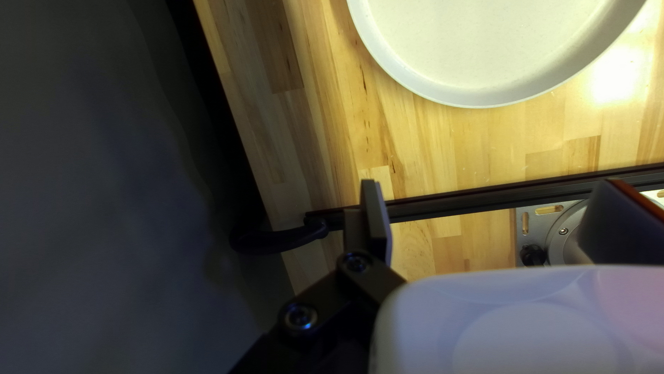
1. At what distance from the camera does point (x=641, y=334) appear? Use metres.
Around 0.065 metres.
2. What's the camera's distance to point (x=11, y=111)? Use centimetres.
Around 27.6 centimetres.
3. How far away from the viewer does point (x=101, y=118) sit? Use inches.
Around 13.9 inches.
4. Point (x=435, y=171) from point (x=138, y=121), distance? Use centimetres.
Around 32.6 centimetres.
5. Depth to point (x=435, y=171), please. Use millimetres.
Around 403 millimetres.
